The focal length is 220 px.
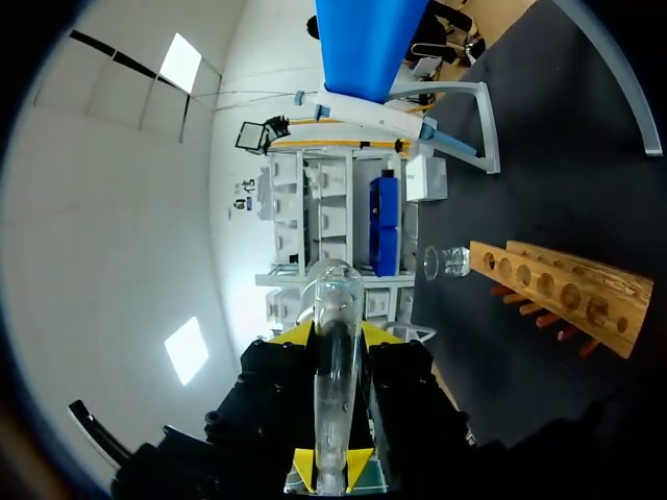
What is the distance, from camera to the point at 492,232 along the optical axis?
30.2 cm

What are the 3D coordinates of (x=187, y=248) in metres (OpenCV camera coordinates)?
(-1.604, 0.041, 1.943)

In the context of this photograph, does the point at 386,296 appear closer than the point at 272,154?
No

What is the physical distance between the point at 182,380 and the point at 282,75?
11.957 ft

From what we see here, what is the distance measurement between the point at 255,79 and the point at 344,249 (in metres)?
2.409

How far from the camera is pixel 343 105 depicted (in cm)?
20.3

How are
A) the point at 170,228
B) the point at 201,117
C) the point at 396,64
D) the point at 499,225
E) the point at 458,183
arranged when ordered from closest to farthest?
the point at 396,64
the point at 499,225
the point at 458,183
the point at 170,228
the point at 201,117

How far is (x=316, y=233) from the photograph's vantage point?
89.79 inches

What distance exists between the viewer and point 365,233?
7.898ft

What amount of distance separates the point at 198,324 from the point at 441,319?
100.23 inches

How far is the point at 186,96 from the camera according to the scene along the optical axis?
1512mm

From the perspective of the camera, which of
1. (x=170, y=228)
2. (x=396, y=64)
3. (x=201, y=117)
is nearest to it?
(x=396, y=64)

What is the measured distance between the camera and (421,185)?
47.2 centimetres

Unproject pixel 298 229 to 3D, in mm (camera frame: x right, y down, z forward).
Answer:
(-338, -127, 1862)

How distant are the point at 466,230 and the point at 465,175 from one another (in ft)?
0.370

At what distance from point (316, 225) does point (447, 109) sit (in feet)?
6.361

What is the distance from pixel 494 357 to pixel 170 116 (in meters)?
2.621

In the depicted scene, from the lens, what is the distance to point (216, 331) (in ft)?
7.831

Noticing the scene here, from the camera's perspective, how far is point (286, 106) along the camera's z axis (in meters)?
2.135

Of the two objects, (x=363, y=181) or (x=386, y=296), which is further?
(x=363, y=181)

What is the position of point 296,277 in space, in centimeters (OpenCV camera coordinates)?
(-37.1, 29.4, 192.6)

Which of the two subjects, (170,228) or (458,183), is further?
(170,228)

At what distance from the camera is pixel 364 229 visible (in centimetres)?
240.0
